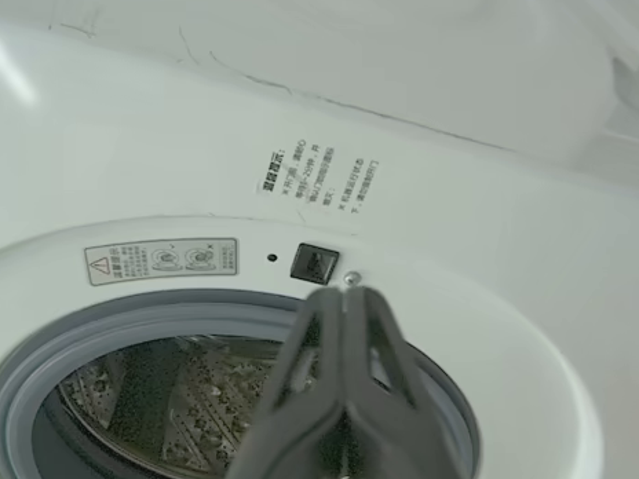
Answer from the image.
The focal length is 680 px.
Operator: How far from the camera would you say the spot at pixel (32,240) is, in inches?
Robot: Approximately 13.1 in.
Operator: How far from the camera would you say the spot at pixel (477,399) is, in inches?
Robot: Approximately 16.7 in.
Operator: How far from the camera would you say the spot at pixel (438,361) is, in inches?
Robot: Approximately 15.8 in.
